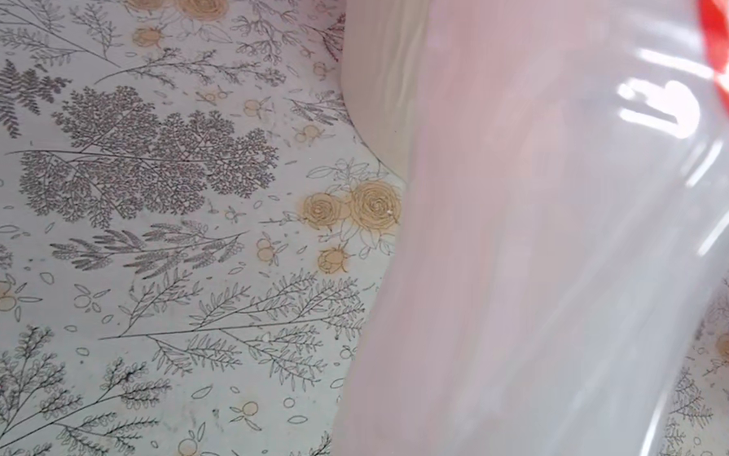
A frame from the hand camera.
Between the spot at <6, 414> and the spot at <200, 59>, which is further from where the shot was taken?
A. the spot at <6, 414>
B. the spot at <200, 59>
B
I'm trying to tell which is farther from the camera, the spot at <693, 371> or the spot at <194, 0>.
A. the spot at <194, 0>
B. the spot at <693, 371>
A
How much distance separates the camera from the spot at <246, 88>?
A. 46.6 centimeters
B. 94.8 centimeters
A
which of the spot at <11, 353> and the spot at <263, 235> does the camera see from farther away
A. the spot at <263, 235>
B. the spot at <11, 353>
A
